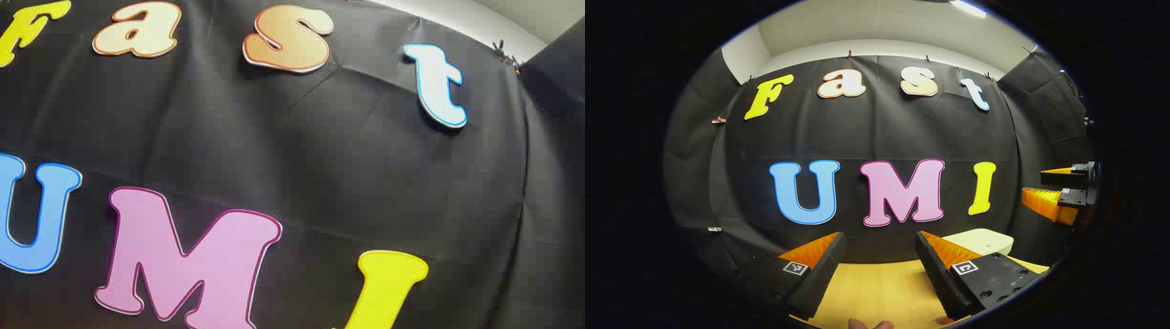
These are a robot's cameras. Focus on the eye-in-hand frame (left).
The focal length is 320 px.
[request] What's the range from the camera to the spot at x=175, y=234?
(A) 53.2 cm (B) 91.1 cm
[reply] (A)
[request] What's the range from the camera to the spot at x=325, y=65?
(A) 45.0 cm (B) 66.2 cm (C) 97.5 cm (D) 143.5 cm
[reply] (B)
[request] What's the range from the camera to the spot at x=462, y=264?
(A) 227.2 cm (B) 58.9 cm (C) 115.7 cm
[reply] (B)
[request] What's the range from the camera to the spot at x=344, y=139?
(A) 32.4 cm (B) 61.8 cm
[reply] (B)
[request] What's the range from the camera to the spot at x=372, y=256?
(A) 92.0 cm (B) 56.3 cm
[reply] (B)
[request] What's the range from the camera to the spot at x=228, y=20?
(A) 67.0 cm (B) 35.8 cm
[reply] (A)
